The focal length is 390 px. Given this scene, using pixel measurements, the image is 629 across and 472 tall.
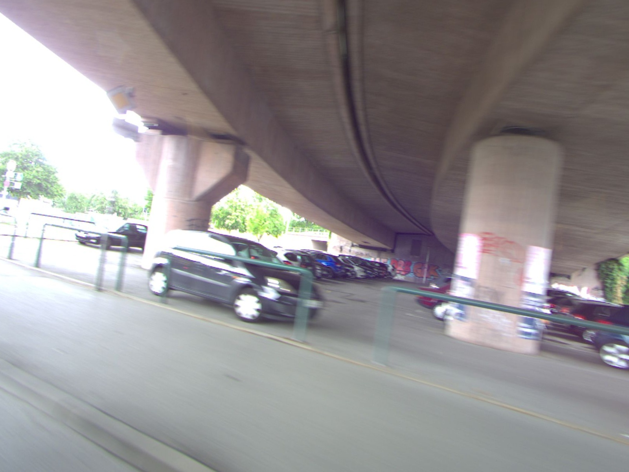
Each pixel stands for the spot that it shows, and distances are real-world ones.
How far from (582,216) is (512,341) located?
9.98m

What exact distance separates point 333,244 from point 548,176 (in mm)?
41306

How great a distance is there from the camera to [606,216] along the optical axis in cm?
1434

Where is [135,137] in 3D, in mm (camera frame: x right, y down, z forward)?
(-3373, -1790, 7657)

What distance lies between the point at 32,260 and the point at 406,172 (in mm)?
17447

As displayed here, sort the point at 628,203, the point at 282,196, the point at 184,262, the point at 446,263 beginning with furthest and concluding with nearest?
the point at 446,263, the point at 282,196, the point at 628,203, the point at 184,262

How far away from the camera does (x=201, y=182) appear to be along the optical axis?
13.5 metres

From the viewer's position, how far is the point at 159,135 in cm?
1406

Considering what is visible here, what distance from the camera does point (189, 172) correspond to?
13.4 m

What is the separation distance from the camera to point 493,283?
8356 mm

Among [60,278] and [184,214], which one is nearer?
[60,278]

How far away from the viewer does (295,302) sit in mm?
6552

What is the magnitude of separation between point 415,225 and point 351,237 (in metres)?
6.95

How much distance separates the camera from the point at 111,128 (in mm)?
7306

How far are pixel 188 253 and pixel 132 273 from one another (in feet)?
16.6

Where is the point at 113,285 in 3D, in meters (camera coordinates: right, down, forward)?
(-4.28, 1.02, 8.56)

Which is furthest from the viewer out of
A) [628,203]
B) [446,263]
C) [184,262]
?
[446,263]

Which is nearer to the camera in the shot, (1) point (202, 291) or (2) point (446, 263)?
(1) point (202, 291)

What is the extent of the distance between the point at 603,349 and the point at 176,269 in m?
9.75

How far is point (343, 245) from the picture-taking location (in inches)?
1926

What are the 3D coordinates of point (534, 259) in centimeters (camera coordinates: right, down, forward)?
(487, 49, 825)

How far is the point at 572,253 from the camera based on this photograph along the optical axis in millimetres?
23326

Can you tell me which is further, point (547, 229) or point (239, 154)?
point (239, 154)
